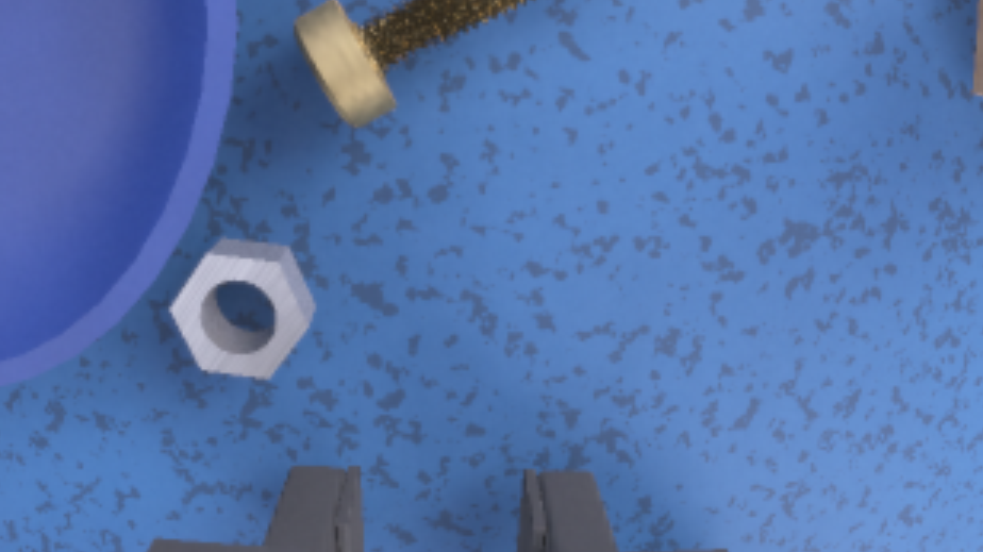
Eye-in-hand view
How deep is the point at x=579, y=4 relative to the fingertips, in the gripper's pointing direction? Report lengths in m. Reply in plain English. Only counting the approach direction, the point at x=579, y=4 is forward of the fingertip plane by 0.006 m.
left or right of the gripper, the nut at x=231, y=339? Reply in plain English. For alignment with the nut at x=231, y=339, the direction of travel is left.
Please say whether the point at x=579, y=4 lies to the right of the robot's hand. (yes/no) yes
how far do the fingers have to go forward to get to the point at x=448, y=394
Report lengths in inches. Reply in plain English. The axial distance from the jaws to the point at x=448, y=394 is 0.2 in.
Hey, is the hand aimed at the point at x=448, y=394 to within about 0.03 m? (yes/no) yes
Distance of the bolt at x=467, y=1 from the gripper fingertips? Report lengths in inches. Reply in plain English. From the fingertips, the distance to the bolt at x=467, y=1 comes to 2.9 in.
